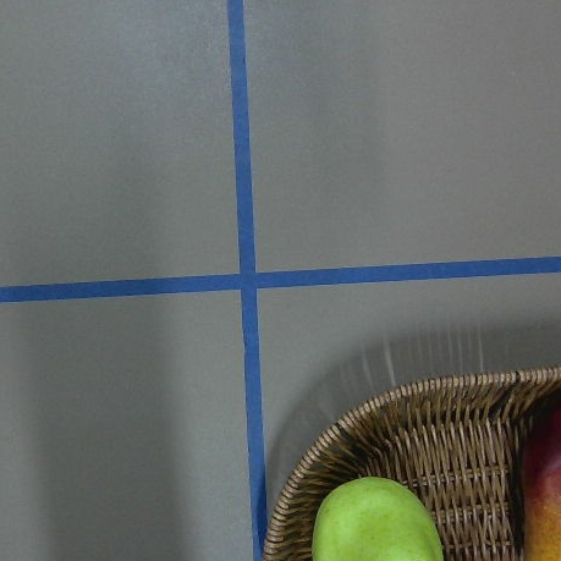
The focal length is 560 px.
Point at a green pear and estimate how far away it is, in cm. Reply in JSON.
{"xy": [372, 522], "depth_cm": 28.5}
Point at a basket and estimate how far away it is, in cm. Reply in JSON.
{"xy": [445, 436], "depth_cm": 34.4}
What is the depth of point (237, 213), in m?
0.36
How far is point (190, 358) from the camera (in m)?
0.36
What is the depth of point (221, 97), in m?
0.36
